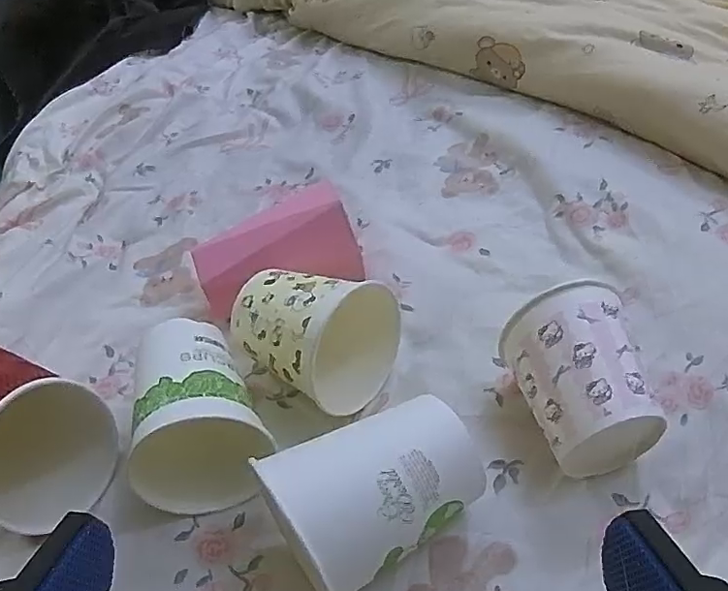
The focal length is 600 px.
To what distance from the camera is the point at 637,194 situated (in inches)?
15.26

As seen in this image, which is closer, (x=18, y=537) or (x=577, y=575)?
(x=577, y=575)

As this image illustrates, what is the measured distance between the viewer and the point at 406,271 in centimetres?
38.6

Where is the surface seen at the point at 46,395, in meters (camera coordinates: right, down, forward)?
(-0.158, 0.047, 0.263)

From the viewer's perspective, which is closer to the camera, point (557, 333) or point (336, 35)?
point (557, 333)

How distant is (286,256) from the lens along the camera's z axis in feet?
1.14

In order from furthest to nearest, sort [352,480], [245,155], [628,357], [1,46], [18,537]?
[1,46] > [245,155] > [18,537] > [628,357] > [352,480]

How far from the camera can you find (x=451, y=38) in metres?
0.54

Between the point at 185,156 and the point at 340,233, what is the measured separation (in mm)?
255

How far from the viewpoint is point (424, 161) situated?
477mm

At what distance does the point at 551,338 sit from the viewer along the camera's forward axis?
25.8cm

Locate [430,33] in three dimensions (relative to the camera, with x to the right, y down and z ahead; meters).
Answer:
(0.066, -0.263, 0.555)

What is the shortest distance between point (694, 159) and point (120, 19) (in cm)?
96.7

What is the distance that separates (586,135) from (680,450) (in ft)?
0.93

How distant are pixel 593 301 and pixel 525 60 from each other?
31.1 centimetres

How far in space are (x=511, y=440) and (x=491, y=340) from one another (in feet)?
0.22

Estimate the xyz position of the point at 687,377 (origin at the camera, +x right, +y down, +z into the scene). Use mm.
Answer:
(173, 41, 284)

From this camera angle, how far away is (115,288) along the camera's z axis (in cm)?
41.4

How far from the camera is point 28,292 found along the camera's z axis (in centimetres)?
40.3

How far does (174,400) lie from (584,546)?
0.19 m

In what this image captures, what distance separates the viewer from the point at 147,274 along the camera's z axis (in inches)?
16.56

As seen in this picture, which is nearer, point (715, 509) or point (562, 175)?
point (715, 509)

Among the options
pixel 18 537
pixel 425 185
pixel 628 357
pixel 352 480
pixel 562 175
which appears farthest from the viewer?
pixel 425 185
